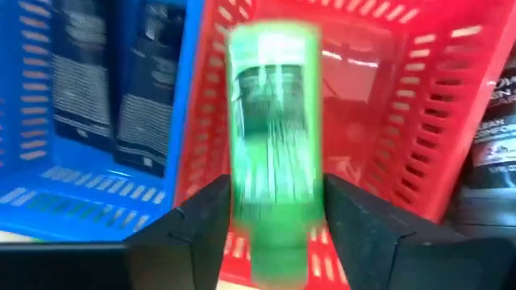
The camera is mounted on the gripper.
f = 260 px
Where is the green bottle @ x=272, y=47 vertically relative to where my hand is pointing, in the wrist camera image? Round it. Shift 6 cm up to line up.
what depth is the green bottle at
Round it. It's 9 cm away.
